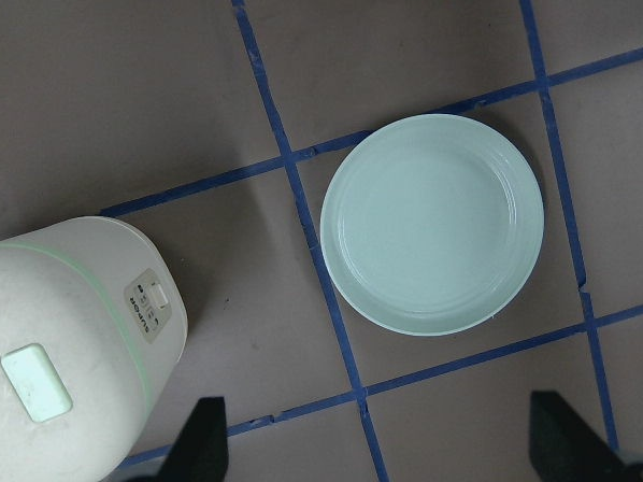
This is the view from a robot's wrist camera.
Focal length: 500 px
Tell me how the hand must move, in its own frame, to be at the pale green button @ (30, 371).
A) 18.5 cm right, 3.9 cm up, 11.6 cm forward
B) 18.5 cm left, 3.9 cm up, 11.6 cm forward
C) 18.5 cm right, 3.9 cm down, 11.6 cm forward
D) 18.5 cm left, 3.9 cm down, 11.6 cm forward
D
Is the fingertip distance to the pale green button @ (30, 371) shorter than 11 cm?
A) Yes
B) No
B
